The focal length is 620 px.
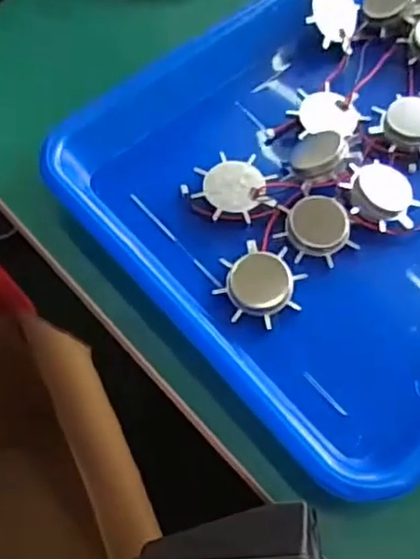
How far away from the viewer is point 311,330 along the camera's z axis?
302 mm

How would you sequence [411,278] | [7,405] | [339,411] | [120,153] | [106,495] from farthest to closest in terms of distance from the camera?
[7,405], [106,495], [120,153], [411,278], [339,411]

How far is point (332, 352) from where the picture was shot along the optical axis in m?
0.299

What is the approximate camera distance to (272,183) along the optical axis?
0.333 metres

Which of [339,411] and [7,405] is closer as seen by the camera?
[339,411]

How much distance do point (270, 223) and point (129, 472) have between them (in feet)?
1.583

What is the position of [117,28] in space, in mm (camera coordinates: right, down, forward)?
(-67, -184, 473)

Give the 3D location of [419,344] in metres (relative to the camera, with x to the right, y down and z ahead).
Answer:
(0.102, 0.032, 0.298)

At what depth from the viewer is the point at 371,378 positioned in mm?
292

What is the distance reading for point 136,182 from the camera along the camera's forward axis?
34.3 centimetres

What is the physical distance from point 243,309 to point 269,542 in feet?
0.368

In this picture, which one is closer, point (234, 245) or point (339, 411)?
point (339, 411)

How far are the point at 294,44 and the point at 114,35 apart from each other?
0.161 m

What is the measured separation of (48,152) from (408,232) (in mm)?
190

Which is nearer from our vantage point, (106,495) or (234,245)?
(234,245)

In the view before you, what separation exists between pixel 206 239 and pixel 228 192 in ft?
0.091

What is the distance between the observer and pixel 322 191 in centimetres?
32.8

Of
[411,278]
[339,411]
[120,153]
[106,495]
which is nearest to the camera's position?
[339,411]

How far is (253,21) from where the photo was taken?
372mm

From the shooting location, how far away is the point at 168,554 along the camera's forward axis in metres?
0.239

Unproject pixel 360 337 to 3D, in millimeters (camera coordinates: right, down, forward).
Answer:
(74, 28, 302)

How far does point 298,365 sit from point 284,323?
0.022 metres

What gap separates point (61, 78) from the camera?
0.480 meters
